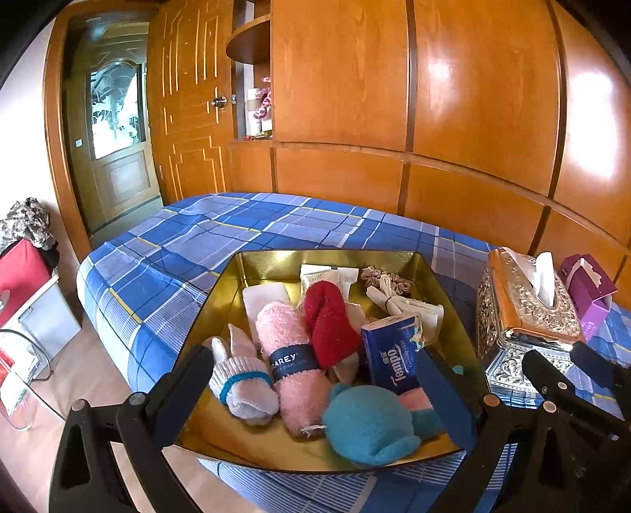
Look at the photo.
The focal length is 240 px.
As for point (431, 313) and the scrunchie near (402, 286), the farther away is the scrunchie near (402, 286).
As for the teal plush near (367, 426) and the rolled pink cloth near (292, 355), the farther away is the rolled pink cloth.
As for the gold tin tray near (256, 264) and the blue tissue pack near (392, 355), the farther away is the gold tin tray.
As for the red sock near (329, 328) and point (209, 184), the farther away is point (209, 184).
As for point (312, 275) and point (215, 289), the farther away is point (312, 275).
